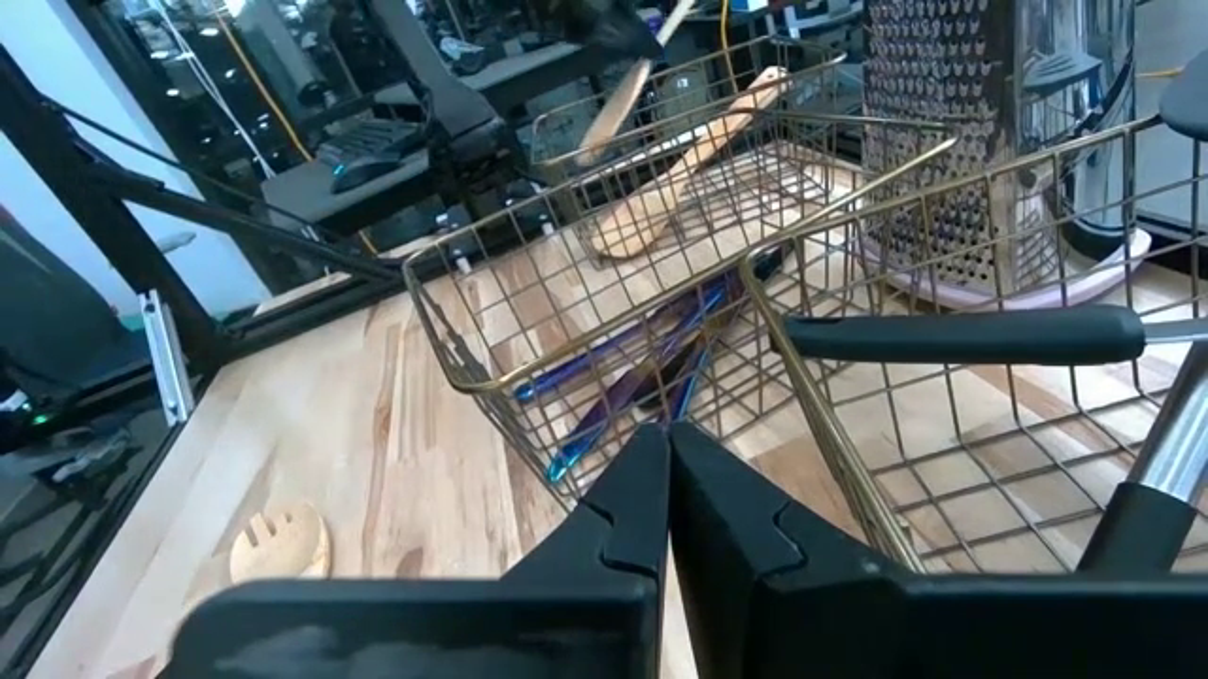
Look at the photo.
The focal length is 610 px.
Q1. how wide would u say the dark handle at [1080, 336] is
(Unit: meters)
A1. 0.016 meters

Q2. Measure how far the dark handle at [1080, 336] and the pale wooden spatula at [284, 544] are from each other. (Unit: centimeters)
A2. 43.1 centimeters

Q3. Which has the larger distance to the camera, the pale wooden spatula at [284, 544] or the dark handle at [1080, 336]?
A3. the pale wooden spatula

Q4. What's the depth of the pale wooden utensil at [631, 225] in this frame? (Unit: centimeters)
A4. 62.7 centimeters

